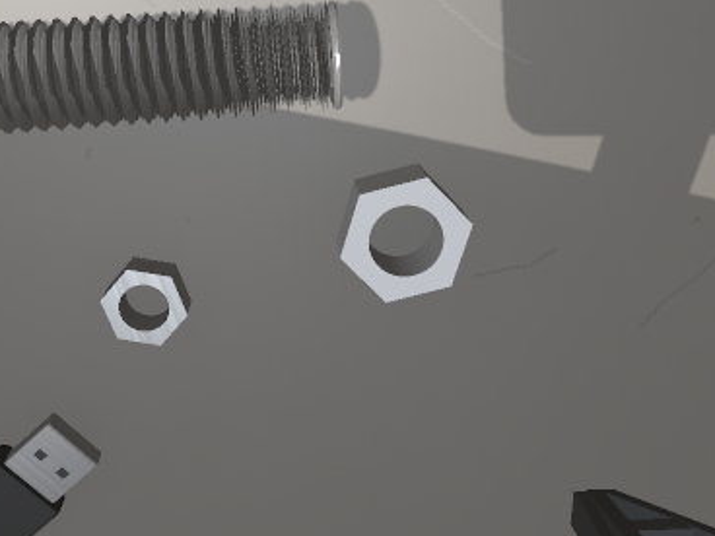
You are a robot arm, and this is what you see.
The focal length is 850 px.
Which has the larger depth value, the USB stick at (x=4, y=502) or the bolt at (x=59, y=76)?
USB stick
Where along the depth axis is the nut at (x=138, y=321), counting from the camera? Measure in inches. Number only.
5.8
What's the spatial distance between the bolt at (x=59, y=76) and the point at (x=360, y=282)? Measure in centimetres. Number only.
6.3
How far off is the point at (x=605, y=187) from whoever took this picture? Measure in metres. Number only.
0.149
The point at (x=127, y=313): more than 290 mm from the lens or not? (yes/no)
no
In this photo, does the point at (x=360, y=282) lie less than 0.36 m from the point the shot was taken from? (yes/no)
yes
